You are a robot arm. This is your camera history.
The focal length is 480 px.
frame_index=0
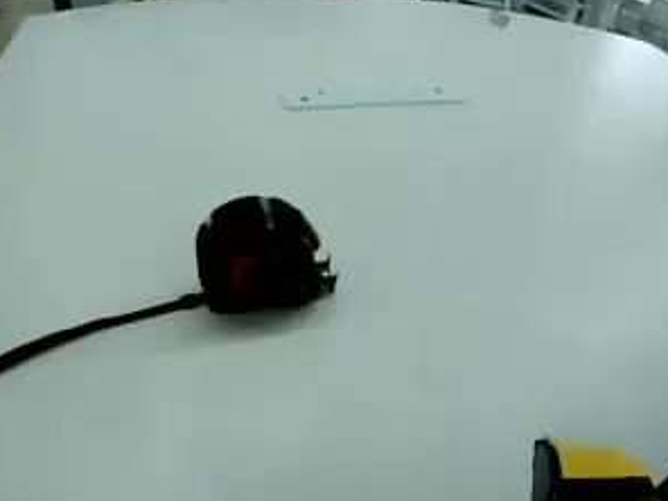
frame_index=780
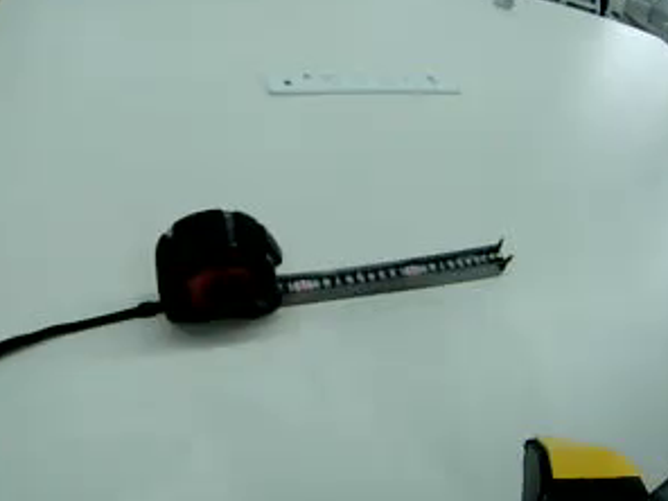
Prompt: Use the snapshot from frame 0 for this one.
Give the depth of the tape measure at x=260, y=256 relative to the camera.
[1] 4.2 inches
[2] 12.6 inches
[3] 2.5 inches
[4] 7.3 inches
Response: 2

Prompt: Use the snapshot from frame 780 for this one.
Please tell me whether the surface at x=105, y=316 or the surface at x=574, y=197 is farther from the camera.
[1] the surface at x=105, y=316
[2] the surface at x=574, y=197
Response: 2

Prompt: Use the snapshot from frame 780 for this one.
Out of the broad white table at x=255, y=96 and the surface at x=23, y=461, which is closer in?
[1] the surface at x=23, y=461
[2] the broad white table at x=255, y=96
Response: 1

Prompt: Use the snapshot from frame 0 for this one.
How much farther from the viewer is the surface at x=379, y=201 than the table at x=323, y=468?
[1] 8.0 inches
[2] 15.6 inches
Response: 1

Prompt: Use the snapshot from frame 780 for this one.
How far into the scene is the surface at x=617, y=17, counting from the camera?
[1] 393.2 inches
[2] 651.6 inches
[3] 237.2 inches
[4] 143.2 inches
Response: 4

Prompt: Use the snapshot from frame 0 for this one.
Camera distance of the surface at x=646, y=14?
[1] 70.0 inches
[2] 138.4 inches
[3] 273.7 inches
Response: 2

